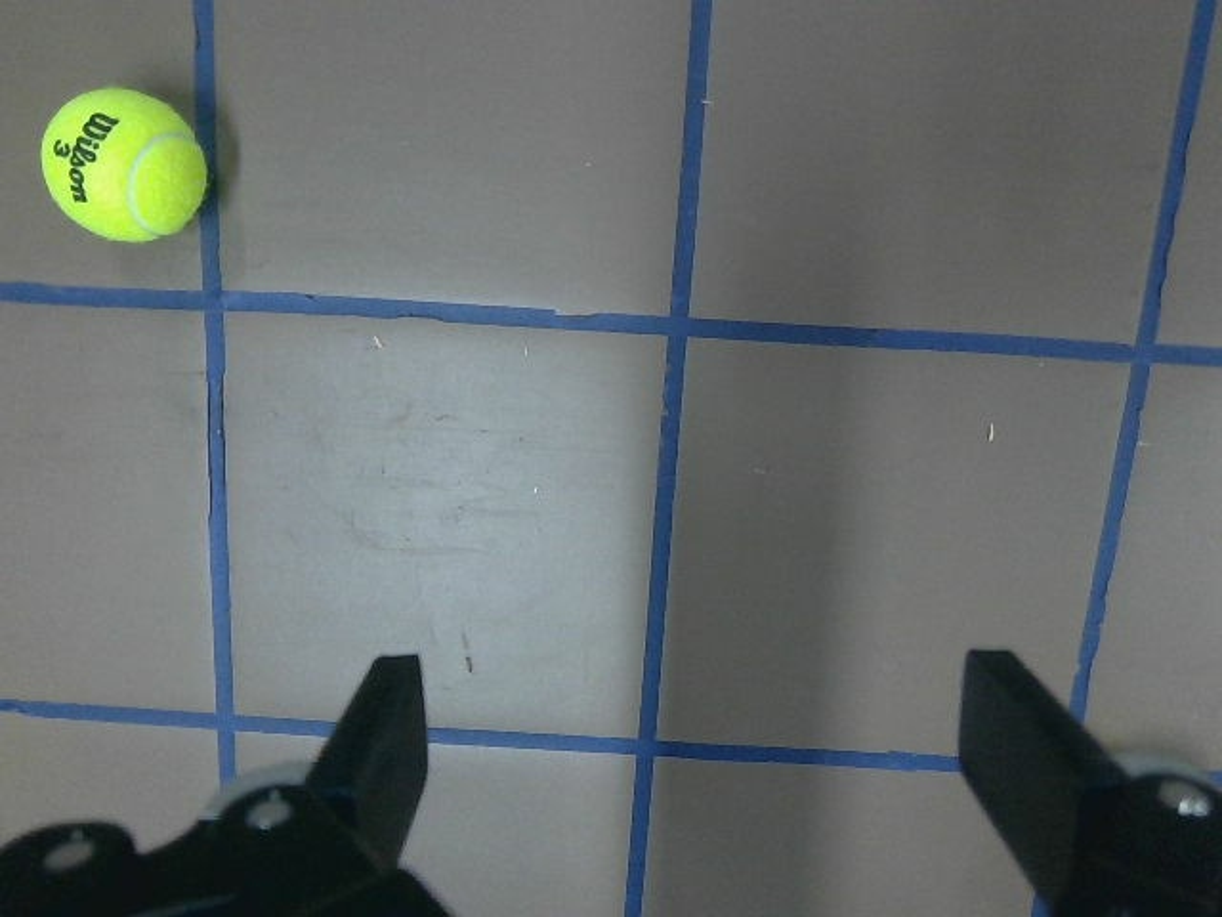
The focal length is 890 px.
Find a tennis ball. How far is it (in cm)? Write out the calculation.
Position in the image: (125, 165)
Edge pixels: (124, 88), (124, 241)
Apparent size = 241 - 88 = 153 px
Real size: about 6.6 cm
Distance from the camera = focal length * real size / apparent size = 890 * 6.6 / 153 = 38.4 cm
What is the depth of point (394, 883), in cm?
8.0
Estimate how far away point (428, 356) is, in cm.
45.9
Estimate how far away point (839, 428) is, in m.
0.47
